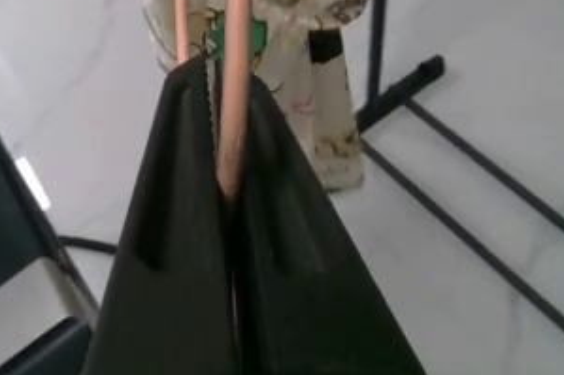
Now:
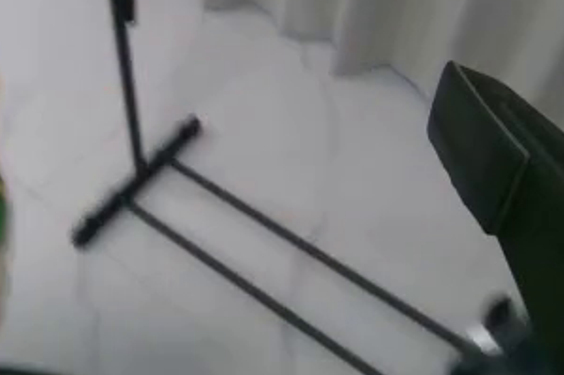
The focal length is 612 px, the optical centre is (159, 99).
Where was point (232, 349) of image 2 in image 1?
[449, 304]
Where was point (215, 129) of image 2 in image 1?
[457, 69]
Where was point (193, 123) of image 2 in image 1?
[438, 65]
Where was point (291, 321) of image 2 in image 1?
[521, 291]
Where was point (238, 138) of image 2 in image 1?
[486, 85]
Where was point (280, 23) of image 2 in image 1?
out of view
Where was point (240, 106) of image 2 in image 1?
[494, 50]
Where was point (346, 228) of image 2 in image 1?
out of view
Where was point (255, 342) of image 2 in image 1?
[476, 302]
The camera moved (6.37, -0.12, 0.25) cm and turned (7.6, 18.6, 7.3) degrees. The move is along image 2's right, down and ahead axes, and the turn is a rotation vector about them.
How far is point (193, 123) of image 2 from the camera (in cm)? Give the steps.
Same point in image 1: (438, 65)
Lens distortion: small
Without the rotation = (438, 65) rotated by (-7.6, -18.6, -7.3) degrees = (221, 126)
Disparity in x = 221 − 193 = 28 px
Pixels from centre = 221 − 159 = 62 px
Depth = (focal length × move right − pixels from centre × move ahead) ÷ disparity = (612 × 6.37 − 62 × 0.25) ÷ 28 = (3898.44 − 15.5) ÷ 28 = 3882.94 ÷ 28 = 138.7 cm
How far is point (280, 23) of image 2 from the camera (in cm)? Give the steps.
Same point in image 1: out of view, so can't triangulate
Depth ≈ 162.4 cm
